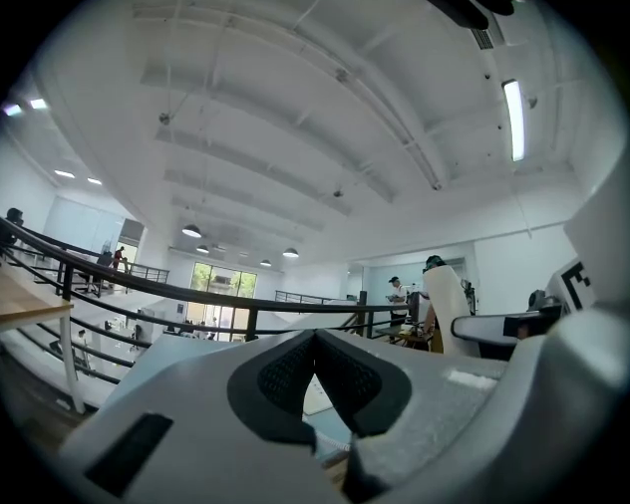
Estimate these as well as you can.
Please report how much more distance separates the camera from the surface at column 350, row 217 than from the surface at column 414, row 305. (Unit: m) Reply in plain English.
Compared with the surface at column 414, row 305, the surface at column 350, row 217 is farther from the lens by 2.2m.
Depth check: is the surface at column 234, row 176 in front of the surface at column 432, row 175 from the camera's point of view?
No.
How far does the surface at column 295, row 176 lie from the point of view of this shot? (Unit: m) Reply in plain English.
The distance between the lens and the surface at column 295, row 176 is 3.5m.
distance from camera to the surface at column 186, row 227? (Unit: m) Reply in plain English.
The depth of the surface at column 186, row 227 is 3.3m.
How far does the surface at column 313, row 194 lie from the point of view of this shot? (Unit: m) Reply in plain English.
In this image, the depth of the surface at column 313, row 194 is roughly 4.0m.
